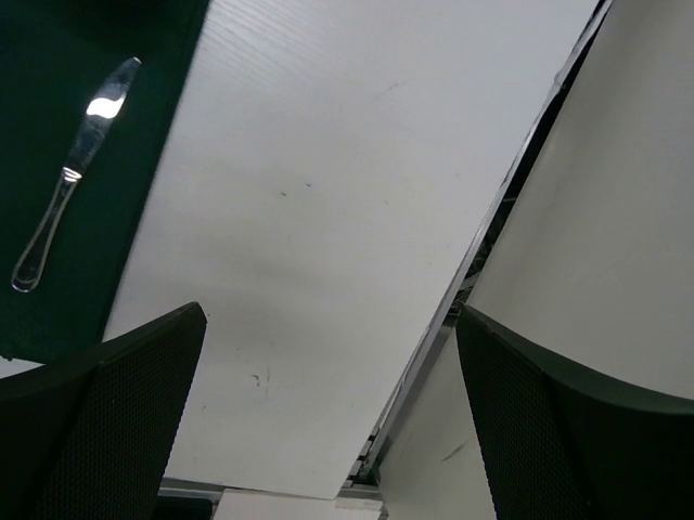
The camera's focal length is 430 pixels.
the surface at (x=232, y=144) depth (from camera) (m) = 0.33
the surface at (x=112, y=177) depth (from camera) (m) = 0.31
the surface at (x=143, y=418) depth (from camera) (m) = 0.11
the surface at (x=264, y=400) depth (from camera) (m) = 0.41
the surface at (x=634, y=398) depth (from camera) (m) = 0.07
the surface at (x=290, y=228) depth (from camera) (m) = 0.36
